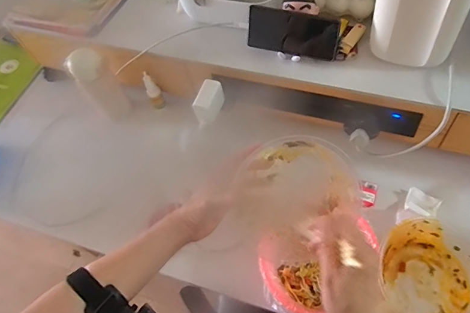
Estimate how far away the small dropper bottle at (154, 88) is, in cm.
82.5
